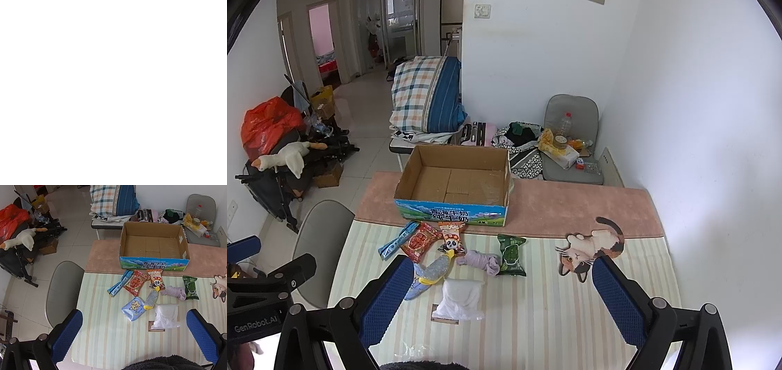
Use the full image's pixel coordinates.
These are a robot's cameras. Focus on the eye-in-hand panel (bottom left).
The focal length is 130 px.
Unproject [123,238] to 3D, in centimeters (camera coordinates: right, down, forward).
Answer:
(5.2, -21.0, 66.1)

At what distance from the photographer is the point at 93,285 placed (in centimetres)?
63.2

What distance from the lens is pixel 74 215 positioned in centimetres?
219.4

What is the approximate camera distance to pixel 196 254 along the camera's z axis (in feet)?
2.06

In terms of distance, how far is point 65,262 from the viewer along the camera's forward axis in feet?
1.97

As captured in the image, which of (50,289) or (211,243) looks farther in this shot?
(211,243)

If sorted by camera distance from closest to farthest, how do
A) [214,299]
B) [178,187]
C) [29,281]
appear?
[214,299], [178,187], [29,281]

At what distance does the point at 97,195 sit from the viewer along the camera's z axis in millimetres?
1139

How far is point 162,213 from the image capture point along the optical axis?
120.0 centimetres

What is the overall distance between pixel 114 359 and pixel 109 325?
155mm

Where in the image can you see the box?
[153,264]

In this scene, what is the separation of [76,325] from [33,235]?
5.881ft

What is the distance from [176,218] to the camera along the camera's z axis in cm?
116.3

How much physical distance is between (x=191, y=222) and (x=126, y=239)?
856mm

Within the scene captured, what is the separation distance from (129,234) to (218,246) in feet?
3.32

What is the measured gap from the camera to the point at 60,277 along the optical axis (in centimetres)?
55.6

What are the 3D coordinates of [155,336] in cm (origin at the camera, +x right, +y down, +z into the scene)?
(17.1, 25.6, 47.4)

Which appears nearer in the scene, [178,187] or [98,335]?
[98,335]
